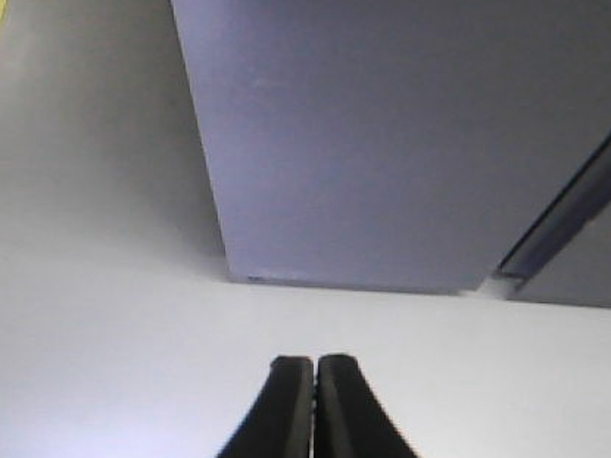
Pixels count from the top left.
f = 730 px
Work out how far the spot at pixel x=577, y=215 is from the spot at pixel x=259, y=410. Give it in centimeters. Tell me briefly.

Approximately 82 centimetres.

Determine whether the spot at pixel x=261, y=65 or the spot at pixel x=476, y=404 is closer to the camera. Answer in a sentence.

The spot at pixel x=261, y=65 is in front.

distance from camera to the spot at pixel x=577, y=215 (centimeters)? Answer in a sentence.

The camera is 85 centimetres from the spot at pixel x=577, y=215.

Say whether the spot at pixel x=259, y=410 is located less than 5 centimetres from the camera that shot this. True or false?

false

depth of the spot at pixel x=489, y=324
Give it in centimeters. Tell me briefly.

110 centimetres.

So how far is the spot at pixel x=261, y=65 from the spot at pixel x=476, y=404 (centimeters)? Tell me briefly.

Roughly 66 centimetres in a straight line.

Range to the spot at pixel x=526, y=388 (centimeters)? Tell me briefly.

Roughly 106 centimetres.

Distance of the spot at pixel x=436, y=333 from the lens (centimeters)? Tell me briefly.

Somewhere near 109 centimetres.

